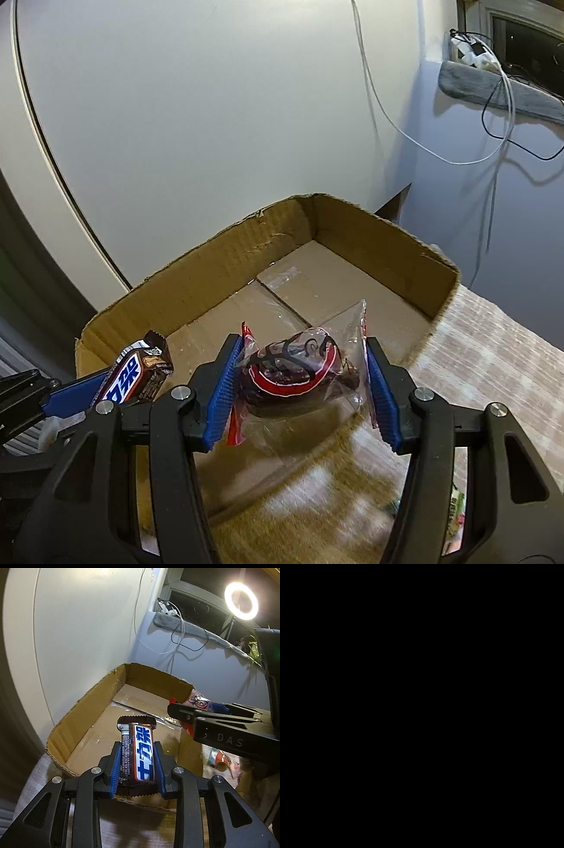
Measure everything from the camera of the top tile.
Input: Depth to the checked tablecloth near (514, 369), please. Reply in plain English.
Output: The estimated depth of the checked tablecloth near (514, 369) from the camera is 0.150 m.
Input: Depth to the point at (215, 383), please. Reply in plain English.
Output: The estimated depth of the point at (215, 383) from the camera is 0.084 m.
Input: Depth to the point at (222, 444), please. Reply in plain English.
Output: The estimated depth of the point at (222, 444) from the camera is 0.160 m.
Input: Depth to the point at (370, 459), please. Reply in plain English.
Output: The estimated depth of the point at (370, 459) from the camera is 0.142 m.
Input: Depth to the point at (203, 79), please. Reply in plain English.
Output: The estimated depth of the point at (203, 79) from the camera is 0.177 m.
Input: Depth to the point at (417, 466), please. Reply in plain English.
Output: The estimated depth of the point at (417, 466) from the camera is 0.046 m.
